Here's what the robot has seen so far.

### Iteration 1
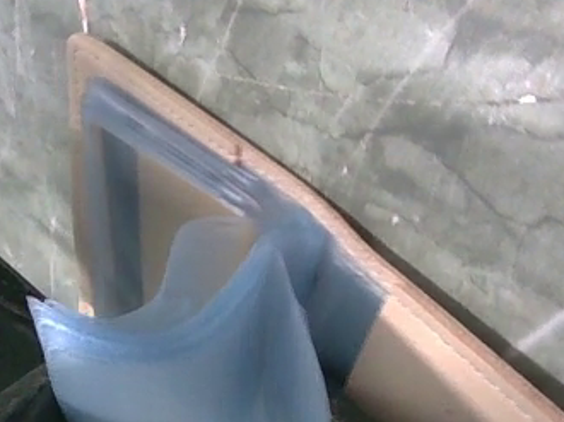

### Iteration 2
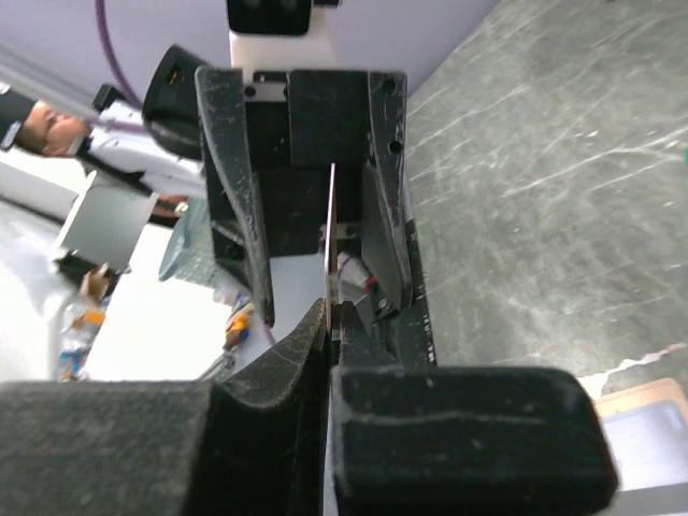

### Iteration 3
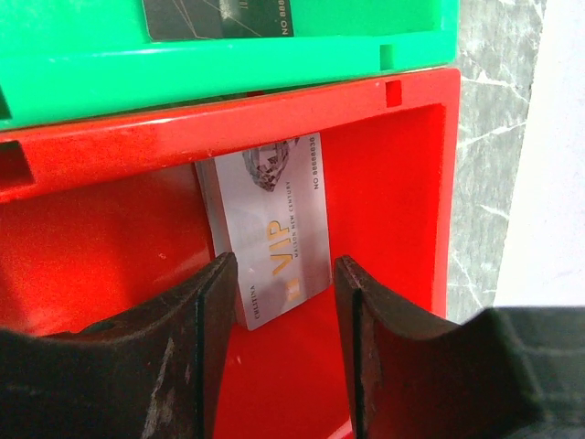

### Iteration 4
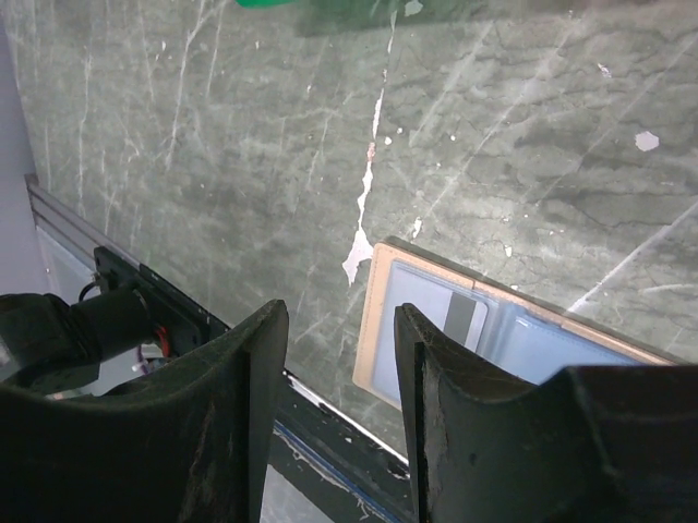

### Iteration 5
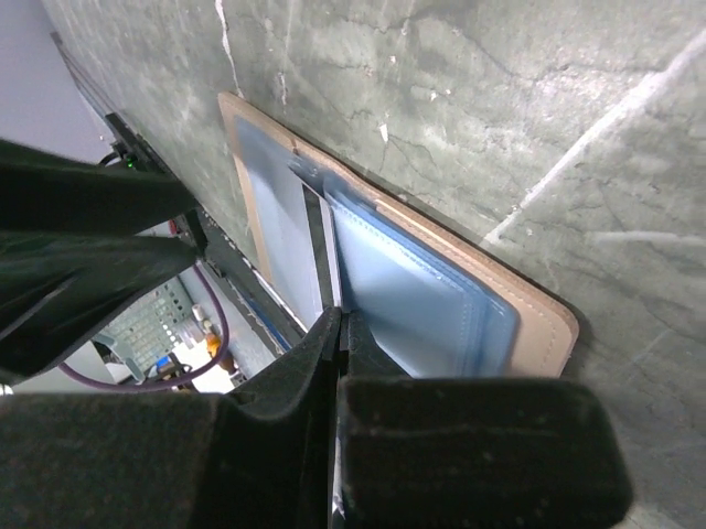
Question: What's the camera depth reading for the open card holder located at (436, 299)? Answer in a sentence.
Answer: From where the picture was taken, the open card holder located at (436, 299) is about 0.114 m away.

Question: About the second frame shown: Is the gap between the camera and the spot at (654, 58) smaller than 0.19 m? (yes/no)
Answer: No

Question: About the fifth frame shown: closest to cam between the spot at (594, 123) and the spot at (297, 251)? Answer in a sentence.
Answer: Of the spot at (594, 123) and the spot at (297, 251), nearest the camera position is the spot at (594, 123).

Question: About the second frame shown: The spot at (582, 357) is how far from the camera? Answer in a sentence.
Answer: Relative to the camera, the spot at (582, 357) sits at a depth of 0.296 m.

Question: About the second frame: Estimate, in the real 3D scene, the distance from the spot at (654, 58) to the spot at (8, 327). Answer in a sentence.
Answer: The 3D distance between the spot at (654, 58) and the spot at (8, 327) comes to 3.340 m.

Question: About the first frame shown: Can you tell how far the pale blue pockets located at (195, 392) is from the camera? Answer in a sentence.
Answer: From where the picture was taken, the pale blue pockets located at (195, 392) are about 0.107 m away.

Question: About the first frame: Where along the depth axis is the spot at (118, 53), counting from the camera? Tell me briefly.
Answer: The spot at (118, 53) is at a depth of 0.162 m.

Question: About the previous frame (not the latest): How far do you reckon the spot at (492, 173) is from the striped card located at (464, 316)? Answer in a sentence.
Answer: As the crow flies, the spot at (492, 173) to the striped card located at (464, 316) is 0.073 m.

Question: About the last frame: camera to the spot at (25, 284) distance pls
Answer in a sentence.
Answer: The spot at (25, 284) lies at roughly 0.134 m from the camera.

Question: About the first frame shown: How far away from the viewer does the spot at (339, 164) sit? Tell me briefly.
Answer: The spot at (339, 164) is at a depth of 0.122 m.

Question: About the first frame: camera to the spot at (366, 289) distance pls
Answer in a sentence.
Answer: Relative to the camera, the spot at (366, 289) sits at a depth of 0.123 m.

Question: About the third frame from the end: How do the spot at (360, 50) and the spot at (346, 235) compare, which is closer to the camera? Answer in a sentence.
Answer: Comparing how far the spot at (360, 50) and the spot at (346, 235) are from the camera, the nearer is the spot at (360, 50).

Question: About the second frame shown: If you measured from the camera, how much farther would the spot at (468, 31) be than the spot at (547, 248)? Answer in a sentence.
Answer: From the viewpoint, the spot at (468, 31) is farther than the spot at (547, 248) by approximately 0.254 m.

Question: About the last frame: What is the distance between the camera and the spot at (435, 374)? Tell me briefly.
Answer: The depth of the spot at (435, 374) is 0.133 m.

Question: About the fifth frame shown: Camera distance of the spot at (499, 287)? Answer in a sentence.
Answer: The camera sees the spot at (499, 287) at a depth of 0.095 m.

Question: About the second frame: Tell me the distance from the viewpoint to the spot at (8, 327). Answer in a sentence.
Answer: The spot at (8, 327) lies at roughly 2.598 m from the camera.

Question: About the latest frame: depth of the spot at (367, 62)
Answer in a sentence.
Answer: In camera coordinates, the spot at (367, 62) has a depth of 0.099 m.

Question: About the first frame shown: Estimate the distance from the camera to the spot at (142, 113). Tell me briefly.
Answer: The spot at (142, 113) sits 0.161 m from the camera.

